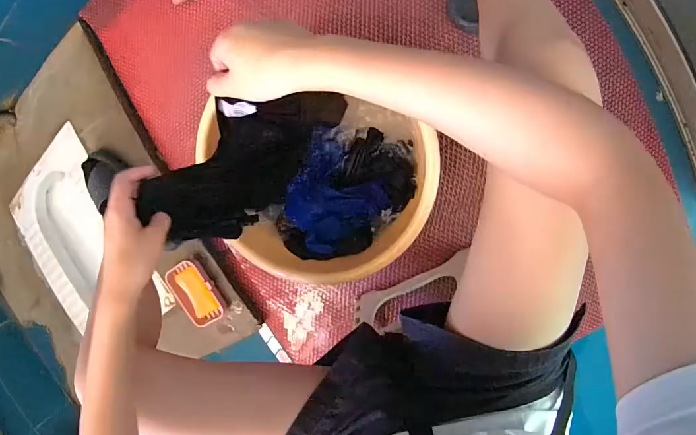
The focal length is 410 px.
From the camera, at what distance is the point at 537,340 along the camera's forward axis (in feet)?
1.153

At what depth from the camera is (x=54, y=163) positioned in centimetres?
79.0

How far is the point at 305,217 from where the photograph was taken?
0.648 meters

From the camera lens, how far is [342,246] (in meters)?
0.648

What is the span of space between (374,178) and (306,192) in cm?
11.0

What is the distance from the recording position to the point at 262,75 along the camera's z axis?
0.274m

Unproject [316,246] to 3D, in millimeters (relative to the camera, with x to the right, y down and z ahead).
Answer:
(-50, 46, 648)

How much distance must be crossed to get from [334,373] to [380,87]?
346 millimetres

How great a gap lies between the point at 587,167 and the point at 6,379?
1.366m

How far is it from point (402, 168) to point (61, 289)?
88.6cm

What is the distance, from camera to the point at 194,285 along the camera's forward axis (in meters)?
0.755

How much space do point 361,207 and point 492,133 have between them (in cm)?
41.2

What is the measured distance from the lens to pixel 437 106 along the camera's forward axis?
242mm

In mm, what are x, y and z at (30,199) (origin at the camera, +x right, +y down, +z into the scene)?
(-813, -44, 812)

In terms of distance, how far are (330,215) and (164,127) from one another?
40.0 centimetres

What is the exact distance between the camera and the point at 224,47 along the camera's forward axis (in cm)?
28.1

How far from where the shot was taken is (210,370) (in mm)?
442

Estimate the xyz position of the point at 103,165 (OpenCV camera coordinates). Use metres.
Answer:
(-0.471, -0.100, 0.681)
